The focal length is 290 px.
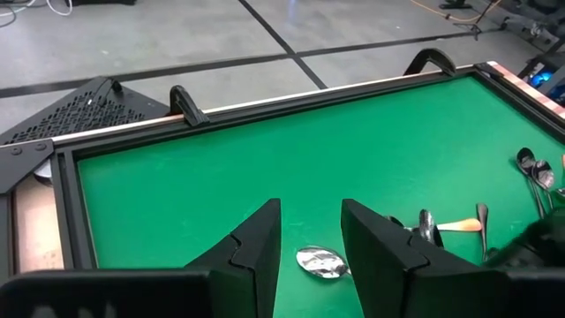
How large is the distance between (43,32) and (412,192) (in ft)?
7.455

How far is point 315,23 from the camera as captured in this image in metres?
2.596

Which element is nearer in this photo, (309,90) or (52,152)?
(52,152)

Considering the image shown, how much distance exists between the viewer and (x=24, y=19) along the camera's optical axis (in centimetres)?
175.9

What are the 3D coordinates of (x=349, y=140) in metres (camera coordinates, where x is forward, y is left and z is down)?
(0.449, -0.100, -0.033)

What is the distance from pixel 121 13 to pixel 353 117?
222.9 centimetres

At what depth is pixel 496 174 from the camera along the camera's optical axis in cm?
48.0

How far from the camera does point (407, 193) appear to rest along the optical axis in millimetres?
406

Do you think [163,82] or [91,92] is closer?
[91,92]

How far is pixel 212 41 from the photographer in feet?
6.679

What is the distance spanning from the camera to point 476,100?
2.073 feet

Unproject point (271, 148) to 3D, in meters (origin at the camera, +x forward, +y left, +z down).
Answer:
(0.401, 0.020, -0.018)

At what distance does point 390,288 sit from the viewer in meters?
0.067

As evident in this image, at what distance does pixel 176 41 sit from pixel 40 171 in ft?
6.283

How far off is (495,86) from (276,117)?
0.580 m

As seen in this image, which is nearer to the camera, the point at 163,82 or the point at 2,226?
the point at 2,226

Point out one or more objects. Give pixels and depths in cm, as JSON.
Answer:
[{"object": "spoon bowl", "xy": [320, 261], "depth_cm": 30.5}]

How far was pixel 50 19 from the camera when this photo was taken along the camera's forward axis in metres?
1.811
